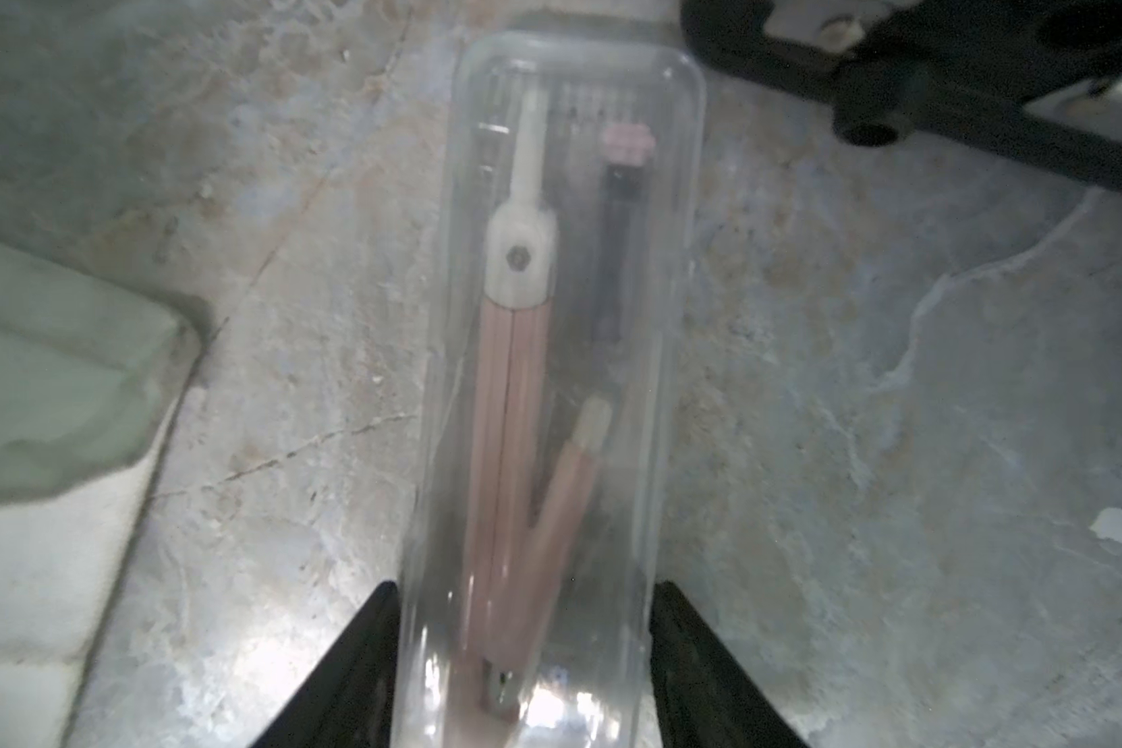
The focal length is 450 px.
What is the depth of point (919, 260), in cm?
9.5
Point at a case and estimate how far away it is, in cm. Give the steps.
Pixel: (575, 133)
Opposite edges: (425, 391), (670, 416)
Span in pixels = √((670 − 425)² + (416 − 391)²) = 246 px
Actual span ≈ 5.1 cm
Distance from the camera = focal length × actual span / span in pixels = 450 × 5.1 / 246 = 9.3 cm
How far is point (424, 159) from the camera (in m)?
0.10
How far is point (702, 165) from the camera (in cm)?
9.6
